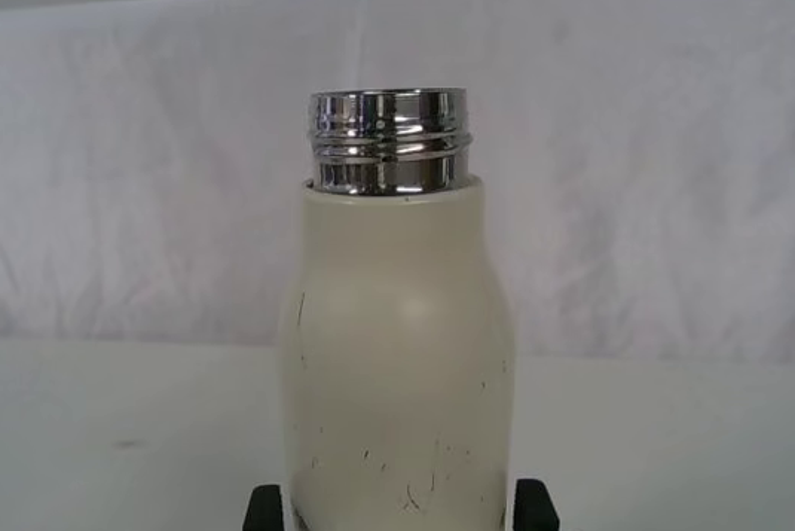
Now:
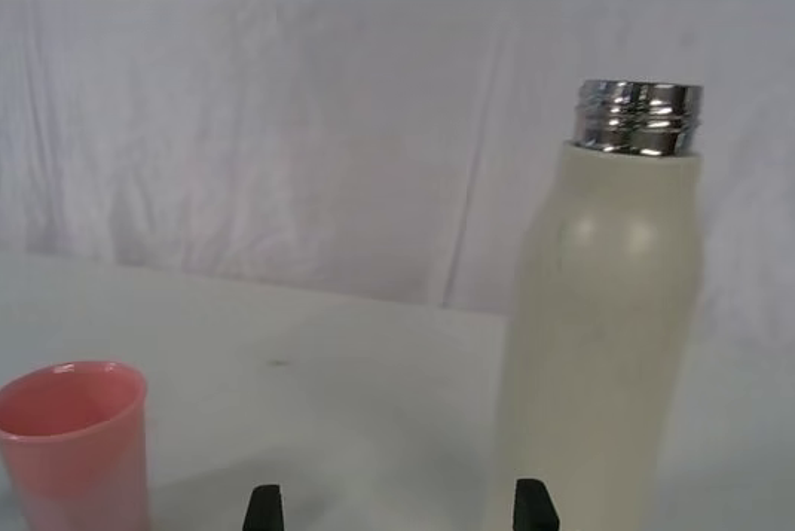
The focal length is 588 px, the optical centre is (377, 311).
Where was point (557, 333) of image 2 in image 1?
[323, 448]
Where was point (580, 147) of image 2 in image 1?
[316, 192]
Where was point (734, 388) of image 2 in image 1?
[649, 415]
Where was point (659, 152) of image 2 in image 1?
[419, 188]
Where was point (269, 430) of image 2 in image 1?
out of view
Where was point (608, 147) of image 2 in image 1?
[353, 189]
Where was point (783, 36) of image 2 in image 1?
[658, 25]
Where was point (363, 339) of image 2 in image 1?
[237, 400]
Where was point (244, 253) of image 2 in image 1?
[120, 307]
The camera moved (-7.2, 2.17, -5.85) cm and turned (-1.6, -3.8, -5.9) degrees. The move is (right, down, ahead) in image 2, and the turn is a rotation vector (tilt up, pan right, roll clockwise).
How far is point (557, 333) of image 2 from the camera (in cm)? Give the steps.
Same point in image 1: (323, 448)
Lens distortion: small
Corrected for the turn = (323, 448) rotated by (1.6, 3.8, 5.9) degrees = (349, 426)
Shift in x = 349 - 557 = -208 px
Pixels from centre = 349 - 377 = -28 px
Depth = (focal length * move right - pixels from centre * move ahead) / shift = (588 * (-7.2) - (-28) * (-5.85)) / (-208) = (-4233.6 - 163.8) / (-208) = -4397.4 / (-208) = 21.1 cm
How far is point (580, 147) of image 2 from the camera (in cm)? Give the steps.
Same point in image 1: (316, 192)
Lens distortion: small
Corrected for the turn = (316, 192) rotated by (1.6, 3.8, 5.9) degrees = (368, 172)
Shift in x = 368 - 580 = -212 px
Pixels from centre = 368 - 377 = -9 px
Depth = (focal length * move right - pixels from centre * move ahead) / shift = (588 * (-7.2) - (-9) * (-5.85)) / (-212) = (-4233.6 - 52.65) / (-212) = -4286.25 / (-212) = 20.2 cm
